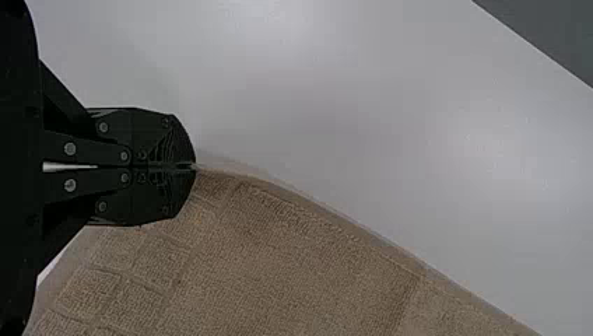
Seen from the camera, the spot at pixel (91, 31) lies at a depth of 21 centimetres.
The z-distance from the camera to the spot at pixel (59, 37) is 21 centimetres.
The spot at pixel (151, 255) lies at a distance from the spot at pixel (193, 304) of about 4 centimetres.
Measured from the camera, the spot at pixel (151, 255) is 20 centimetres away.
